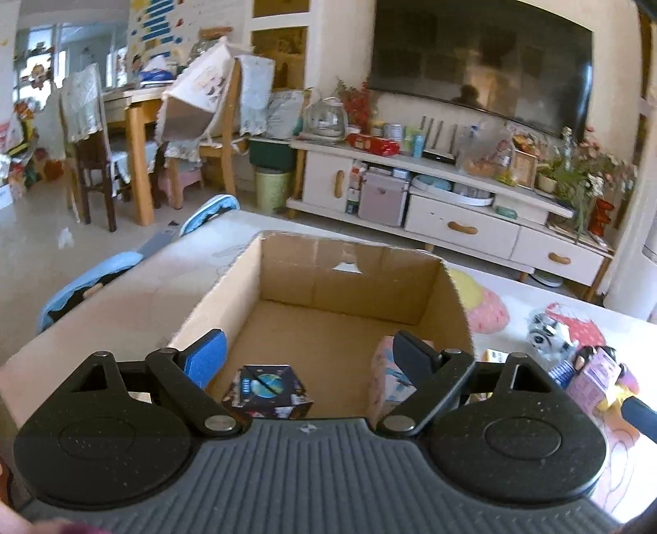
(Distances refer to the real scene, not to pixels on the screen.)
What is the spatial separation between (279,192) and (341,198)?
374mm

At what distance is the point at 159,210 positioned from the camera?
166.2 centimetres

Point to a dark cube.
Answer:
(266,388)

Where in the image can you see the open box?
(349, 287)

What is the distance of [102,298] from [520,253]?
1.436 meters

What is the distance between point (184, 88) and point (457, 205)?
1347 millimetres

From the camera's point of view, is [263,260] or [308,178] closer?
[263,260]

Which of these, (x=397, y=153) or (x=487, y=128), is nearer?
(x=487, y=128)

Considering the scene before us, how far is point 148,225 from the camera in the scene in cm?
151.8

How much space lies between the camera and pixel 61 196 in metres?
1.866

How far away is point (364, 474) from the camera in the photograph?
0.048 meters

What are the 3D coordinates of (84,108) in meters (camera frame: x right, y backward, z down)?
(-1.102, -1.019, -0.743)

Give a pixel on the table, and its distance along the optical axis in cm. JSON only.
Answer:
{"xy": [103, 295], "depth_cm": 38.3}

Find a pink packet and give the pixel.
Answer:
(386, 378)

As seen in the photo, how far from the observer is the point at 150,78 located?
118.2cm

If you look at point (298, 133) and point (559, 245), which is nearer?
point (559, 245)

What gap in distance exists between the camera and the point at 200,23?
1542 millimetres

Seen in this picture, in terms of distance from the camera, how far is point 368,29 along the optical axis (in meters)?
1.210

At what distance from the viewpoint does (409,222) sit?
130.9cm

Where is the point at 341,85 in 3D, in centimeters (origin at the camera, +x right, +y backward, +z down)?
(15.9, -140.4, -92.5)

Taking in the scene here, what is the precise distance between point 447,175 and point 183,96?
1253 millimetres
